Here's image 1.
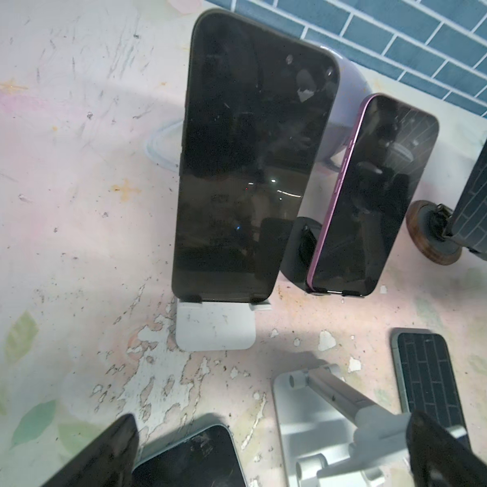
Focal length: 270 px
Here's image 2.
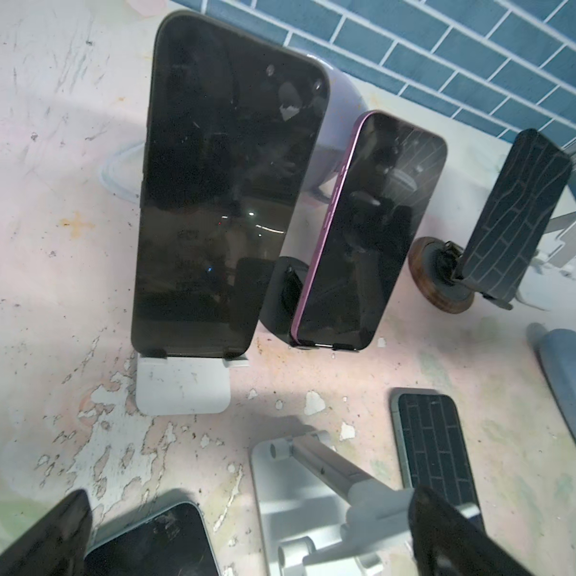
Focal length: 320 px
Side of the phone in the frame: right.
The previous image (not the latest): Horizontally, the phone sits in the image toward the right.
